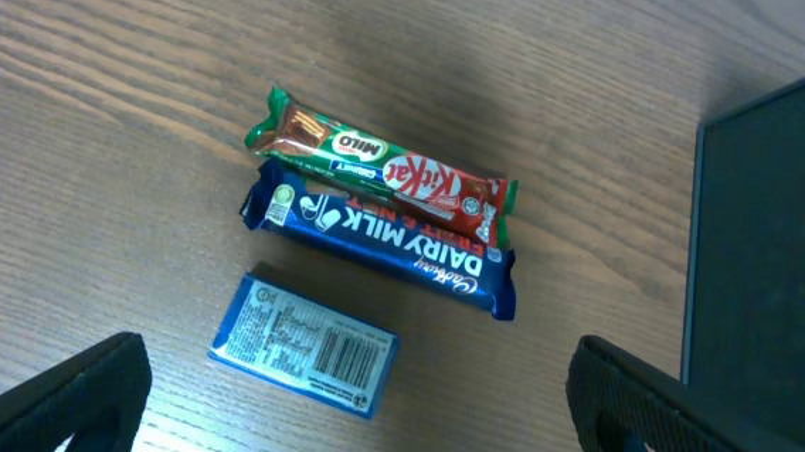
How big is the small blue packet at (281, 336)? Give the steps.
Actual span ≈ 7.6 cm
Endpoints: (225, 313), (386, 381)
Span in the image = sqrt((386 - 225)^2 + (381 - 313)^2) = 175 px
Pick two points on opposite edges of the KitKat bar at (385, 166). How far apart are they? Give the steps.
Actual span ≈ 13.2 cm
Endpoints: (265, 119), (505, 214)
Span in the image = sqrt((505 - 265)^2 + (214 - 119)^2) = 258 px
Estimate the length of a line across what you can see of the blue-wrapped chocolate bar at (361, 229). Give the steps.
Actual span ≈ 13.7 cm
Endpoints: (251, 190), (514, 285)
Span in the image = sqrt((514 - 251)^2 + (285 - 190)^2) = 280 px
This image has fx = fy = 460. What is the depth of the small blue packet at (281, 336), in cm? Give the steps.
Distance = focal length * actual span / span in the image = 460 * 7.6 / 175 = 20.0 cm
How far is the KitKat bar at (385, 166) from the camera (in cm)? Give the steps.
Distance = focal length * actual span / span in the image = 460 * 13.2 / 258 = 23.5 cm
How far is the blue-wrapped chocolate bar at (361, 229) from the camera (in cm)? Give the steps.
Distance = focal length * actual span / span in the image = 460 * 13.7 / 280 = 22.5 cm
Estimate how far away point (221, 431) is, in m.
0.206
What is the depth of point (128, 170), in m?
0.228
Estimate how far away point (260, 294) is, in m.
0.202
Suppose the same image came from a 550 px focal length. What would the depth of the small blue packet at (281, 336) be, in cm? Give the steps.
Distance = focal length * actual span / span in the image = 550 * 7.6 / 175 = 23.9 cm
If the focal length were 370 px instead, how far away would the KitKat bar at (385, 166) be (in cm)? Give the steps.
Distance = focal length * actual span / span in the image = 370 * 13.2 / 258 = 18.9 cm
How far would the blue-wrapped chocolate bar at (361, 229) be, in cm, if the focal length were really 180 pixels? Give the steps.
Distance = focal length * actual span / span in the image = 180 * 13.7 / 280 = 8.8 cm
